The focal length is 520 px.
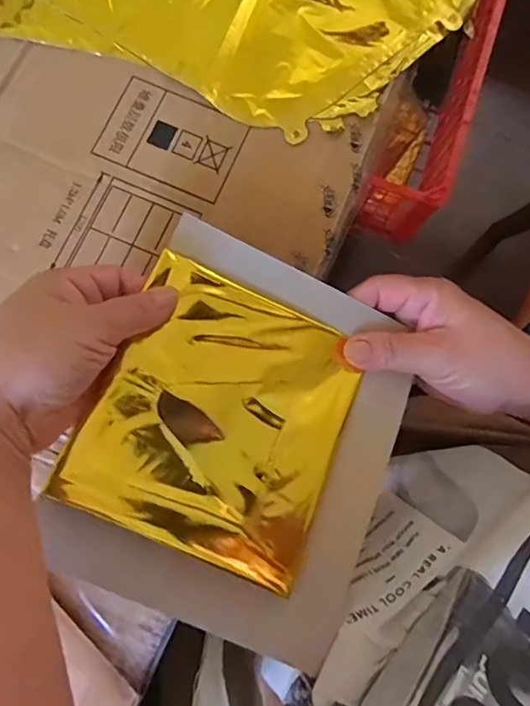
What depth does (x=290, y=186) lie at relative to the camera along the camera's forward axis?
34.5 centimetres

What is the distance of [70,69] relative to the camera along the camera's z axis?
1.124 feet

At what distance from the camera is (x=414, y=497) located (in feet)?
1.168

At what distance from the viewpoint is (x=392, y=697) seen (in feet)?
0.709

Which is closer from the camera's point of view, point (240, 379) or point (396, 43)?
point (240, 379)

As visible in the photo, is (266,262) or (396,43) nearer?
(266,262)

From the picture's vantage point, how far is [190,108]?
1.130 feet

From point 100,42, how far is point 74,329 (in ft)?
0.782

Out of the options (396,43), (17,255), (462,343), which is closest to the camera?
(462,343)

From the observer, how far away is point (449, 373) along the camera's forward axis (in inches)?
11.57

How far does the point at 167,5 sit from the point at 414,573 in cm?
40.4

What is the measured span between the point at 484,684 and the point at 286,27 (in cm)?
39.4

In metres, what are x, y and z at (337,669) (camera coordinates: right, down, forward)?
(0.035, 0.153, 0.273)

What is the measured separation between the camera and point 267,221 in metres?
0.341

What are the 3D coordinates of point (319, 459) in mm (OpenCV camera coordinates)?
(31, 58, 304)

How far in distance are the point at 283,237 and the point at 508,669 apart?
247mm

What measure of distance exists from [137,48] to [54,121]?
0.079 metres

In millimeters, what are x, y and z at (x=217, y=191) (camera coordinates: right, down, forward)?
(-32, -109, 339)

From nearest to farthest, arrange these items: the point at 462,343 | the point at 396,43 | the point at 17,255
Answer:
the point at 462,343, the point at 17,255, the point at 396,43

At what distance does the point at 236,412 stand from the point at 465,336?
13.3 cm

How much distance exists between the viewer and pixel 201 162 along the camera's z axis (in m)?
0.341

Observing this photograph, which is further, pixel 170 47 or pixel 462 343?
pixel 170 47

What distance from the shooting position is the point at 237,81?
34.7 centimetres
